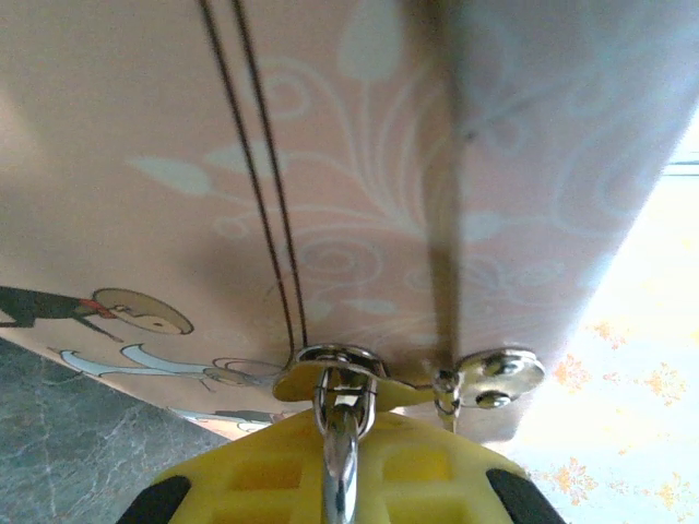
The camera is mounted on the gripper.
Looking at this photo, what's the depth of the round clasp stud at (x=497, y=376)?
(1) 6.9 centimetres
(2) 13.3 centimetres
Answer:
(1) 6.9 centimetres
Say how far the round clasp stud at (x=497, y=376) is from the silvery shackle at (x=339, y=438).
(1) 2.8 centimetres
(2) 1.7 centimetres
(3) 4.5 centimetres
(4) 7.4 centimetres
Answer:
(1) 2.8 centimetres
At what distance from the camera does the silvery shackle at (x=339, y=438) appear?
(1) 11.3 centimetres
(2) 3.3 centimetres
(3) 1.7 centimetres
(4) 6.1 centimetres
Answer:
(4) 6.1 centimetres
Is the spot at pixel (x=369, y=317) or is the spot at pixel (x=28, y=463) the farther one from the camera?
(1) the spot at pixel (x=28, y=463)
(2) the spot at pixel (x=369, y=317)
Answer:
(1) the spot at pixel (x=28, y=463)
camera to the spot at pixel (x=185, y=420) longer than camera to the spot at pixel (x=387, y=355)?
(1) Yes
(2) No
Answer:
(1) Yes
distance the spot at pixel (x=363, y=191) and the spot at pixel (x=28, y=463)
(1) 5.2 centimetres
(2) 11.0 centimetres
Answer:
(2) 11.0 centimetres
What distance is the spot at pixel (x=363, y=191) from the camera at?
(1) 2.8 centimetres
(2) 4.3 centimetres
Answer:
(2) 4.3 centimetres
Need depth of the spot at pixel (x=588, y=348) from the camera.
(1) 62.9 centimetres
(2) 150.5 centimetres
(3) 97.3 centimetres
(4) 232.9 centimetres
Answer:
(1) 62.9 centimetres
